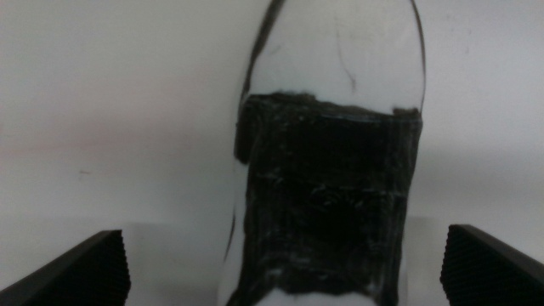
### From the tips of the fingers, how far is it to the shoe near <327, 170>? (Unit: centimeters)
4.7 cm

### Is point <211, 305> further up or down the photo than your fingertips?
down

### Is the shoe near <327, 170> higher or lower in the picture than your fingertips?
higher

